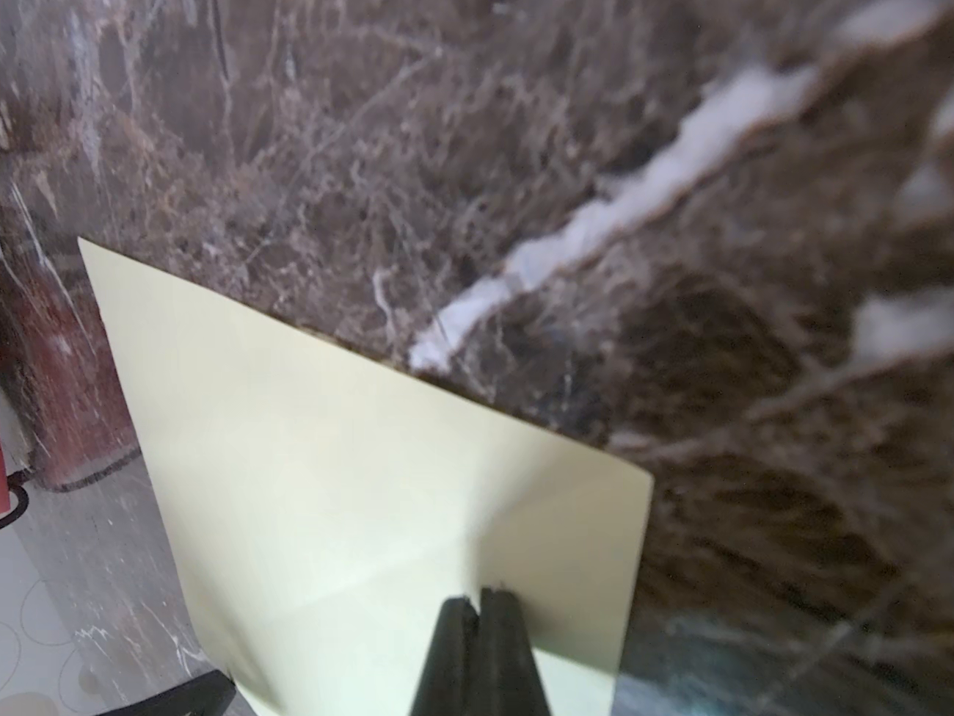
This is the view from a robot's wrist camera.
how far from the paper seen at x=352, y=496 are the gripper tips right now
About 4.0cm from the paper seen at x=352, y=496.
